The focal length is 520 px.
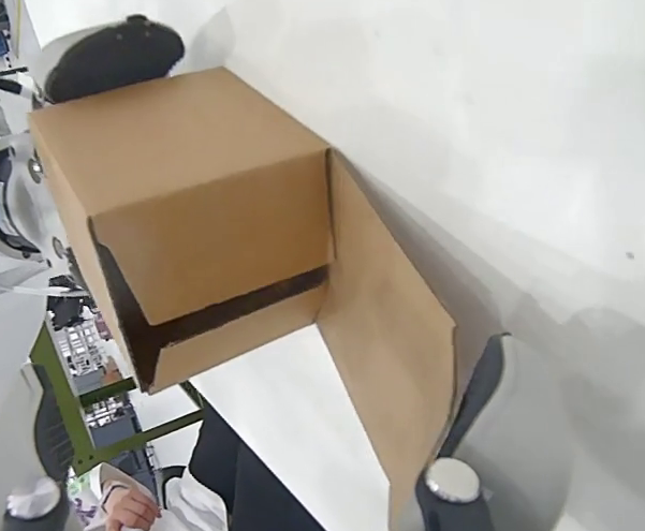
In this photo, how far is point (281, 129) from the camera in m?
0.175

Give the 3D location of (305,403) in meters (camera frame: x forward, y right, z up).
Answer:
(0.270, -0.010, -0.074)

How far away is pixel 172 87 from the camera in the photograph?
20.0 centimetres

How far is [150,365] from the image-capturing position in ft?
0.532

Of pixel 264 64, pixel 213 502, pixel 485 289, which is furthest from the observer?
pixel 213 502

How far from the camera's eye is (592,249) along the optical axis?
102 mm

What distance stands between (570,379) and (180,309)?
109 millimetres

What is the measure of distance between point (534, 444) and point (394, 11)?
3.94 inches

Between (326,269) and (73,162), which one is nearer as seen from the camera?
(73,162)

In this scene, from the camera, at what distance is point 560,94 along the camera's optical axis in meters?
0.099

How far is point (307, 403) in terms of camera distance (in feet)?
0.876

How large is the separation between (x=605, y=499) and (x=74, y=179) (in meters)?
0.164

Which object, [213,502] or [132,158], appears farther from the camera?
[213,502]

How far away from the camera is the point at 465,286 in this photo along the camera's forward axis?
0.136 meters

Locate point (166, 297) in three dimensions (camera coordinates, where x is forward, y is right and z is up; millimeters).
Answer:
(153, -48, -9)

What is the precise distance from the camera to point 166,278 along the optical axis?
0.495ft

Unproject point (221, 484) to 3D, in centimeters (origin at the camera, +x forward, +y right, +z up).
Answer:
(79.8, -17.1, -36.5)

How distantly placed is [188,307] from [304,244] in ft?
0.145

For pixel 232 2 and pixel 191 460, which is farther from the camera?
pixel 191 460

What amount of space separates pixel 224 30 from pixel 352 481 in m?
0.211

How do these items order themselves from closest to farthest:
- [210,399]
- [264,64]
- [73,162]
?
[73,162] → [264,64] → [210,399]

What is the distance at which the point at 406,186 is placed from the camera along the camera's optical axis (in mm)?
144

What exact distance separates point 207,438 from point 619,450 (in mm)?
801
